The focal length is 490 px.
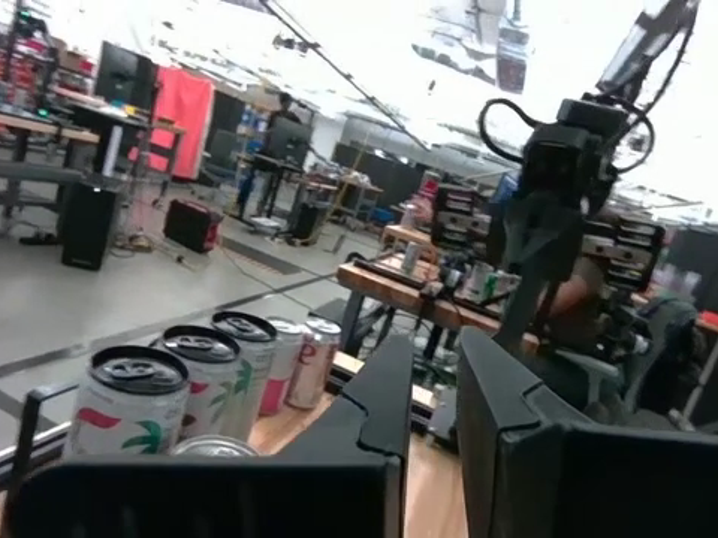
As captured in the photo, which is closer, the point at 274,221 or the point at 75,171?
the point at 75,171

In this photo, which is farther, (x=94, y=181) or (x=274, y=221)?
(x=274, y=221)

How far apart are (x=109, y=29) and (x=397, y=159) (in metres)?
3.171

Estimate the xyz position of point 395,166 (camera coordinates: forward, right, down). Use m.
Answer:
(5.525, 0.419, -1.167)

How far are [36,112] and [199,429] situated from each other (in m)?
4.108

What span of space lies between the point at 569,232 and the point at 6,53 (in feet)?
14.009

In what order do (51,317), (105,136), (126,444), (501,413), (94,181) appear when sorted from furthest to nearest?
1. (105,136)
2. (94,181)
3. (51,317)
4. (126,444)
5. (501,413)

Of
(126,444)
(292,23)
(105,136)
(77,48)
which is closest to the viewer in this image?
(126,444)

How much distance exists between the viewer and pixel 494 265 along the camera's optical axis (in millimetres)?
417

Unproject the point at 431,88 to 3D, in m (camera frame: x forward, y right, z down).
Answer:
(5.194, 0.780, -1.937)

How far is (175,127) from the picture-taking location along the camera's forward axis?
17.589 feet

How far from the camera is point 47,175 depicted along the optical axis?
3.411 m

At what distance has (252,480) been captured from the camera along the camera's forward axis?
0.035 metres

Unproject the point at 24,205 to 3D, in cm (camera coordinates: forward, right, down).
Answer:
(354.4, -242.9, -46.2)

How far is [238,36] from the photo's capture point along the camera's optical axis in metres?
5.335

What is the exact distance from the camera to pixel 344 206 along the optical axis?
227.24 inches

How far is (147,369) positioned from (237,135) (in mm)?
5667

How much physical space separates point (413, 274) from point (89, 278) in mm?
2338

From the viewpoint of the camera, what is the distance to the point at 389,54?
5187 mm

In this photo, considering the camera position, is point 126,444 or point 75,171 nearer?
point 126,444

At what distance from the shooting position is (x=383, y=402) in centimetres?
7.1

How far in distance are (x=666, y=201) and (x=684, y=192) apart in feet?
0.580

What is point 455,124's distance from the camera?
205.92 inches
